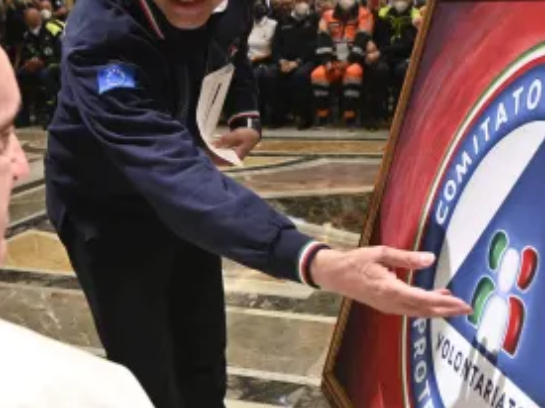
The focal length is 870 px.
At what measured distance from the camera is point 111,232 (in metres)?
1.95

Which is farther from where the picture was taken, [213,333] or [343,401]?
[213,333]

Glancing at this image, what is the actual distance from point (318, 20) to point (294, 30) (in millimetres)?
355

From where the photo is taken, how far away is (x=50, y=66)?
32.3ft

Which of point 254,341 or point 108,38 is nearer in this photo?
point 108,38

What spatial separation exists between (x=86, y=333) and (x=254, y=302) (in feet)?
2.61

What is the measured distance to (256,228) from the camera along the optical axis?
5.04ft

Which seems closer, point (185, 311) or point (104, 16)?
point (104, 16)

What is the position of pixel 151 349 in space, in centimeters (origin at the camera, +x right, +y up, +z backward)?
(-28, -34, -202)

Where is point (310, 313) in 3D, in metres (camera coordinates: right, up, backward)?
(0.17, -0.49, -3.87)

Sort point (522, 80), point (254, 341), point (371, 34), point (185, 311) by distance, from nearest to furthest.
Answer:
1. point (522, 80)
2. point (185, 311)
3. point (254, 341)
4. point (371, 34)

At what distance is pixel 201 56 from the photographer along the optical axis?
198 centimetres

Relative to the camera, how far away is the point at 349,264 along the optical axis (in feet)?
4.33

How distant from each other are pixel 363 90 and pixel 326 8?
5.74 feet

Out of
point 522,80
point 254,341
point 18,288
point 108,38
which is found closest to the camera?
point 522,80

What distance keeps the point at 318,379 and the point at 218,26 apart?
1616 millimetres

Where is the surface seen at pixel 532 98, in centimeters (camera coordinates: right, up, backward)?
(33, 13, -112)

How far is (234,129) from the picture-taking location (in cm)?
239

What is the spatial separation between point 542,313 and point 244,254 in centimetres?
64

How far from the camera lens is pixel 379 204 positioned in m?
1.58

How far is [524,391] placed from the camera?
999 millimetres

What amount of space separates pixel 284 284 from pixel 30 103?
21.7 feet

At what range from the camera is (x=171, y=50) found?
6.16ft
